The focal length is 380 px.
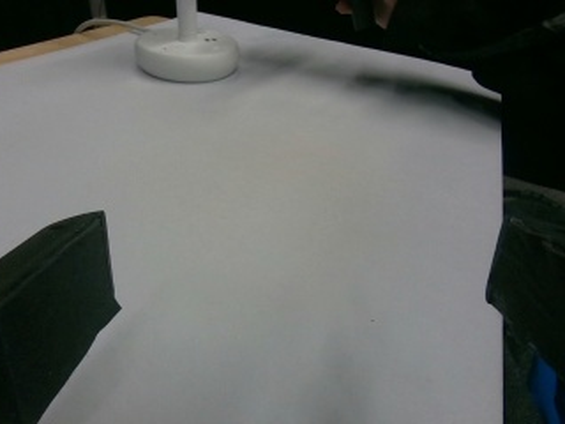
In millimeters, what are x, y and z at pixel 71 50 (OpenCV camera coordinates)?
(-260, -199, 457)

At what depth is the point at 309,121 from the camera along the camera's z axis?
0.367 meters

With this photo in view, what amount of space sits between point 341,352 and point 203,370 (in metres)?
0.063

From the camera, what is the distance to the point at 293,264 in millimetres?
219

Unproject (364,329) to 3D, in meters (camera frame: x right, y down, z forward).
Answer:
(0.040, 0.058, 0.190)

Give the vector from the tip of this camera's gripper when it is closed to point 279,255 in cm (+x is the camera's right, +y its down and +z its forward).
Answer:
(-0.6, 1.8, 11.0)

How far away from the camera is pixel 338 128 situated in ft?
1.186

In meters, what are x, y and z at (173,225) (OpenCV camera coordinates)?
(-0.067, 0.008, 0.233)

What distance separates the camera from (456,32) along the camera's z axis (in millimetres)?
378

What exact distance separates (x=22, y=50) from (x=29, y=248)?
56.6cm

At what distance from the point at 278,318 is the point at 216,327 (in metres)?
0.030

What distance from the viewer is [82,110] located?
1.107 feet

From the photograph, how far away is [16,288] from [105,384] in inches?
4.45

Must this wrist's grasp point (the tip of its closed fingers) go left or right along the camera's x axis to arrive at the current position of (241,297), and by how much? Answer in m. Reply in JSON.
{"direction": "left", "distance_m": 0.025}

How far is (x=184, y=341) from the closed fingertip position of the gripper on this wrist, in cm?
9.2

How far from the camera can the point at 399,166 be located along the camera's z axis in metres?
0.318

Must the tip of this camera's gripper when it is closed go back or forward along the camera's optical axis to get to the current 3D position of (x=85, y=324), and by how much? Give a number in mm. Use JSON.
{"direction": "back", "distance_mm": 35}

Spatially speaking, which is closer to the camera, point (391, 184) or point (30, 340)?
point (30, 340)

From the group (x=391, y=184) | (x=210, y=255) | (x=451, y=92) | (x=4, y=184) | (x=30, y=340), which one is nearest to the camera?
(x=30, y=340)

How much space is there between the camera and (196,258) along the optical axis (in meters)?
0.213

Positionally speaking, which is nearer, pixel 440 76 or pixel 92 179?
pixel 92 179

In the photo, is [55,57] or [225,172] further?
[55,57]

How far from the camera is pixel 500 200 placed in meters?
0.295

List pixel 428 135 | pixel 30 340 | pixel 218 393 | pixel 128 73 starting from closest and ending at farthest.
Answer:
pixel 30 340, pixel 218 393, pixel 428 135, pixel 128 73

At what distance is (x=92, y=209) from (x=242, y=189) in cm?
9.9

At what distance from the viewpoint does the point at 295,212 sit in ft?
0.840

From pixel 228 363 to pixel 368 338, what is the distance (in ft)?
0.223
